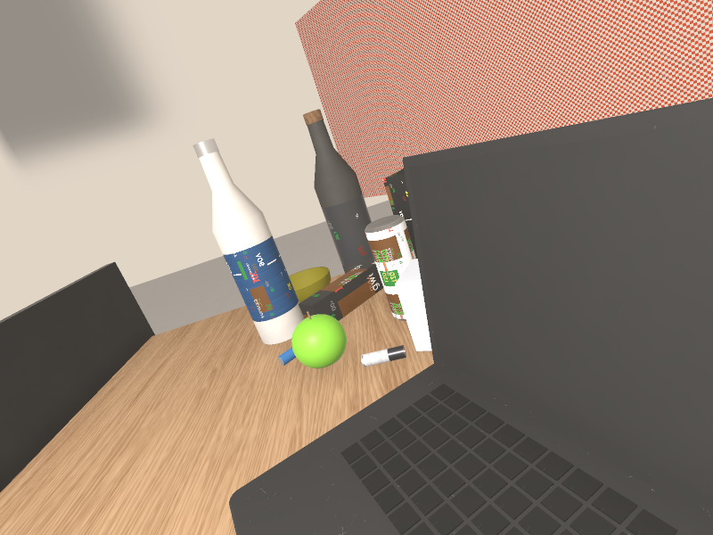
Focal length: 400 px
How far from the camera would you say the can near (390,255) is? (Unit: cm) 49.8
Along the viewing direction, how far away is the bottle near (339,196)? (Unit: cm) 65.8
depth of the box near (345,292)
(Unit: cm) 61.0
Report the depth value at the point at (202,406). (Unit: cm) 49.9
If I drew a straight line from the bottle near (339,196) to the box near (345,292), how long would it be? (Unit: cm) 16.3
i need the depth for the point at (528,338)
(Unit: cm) 27.9
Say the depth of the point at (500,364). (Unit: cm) 31.4
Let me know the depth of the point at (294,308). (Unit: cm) 60.3
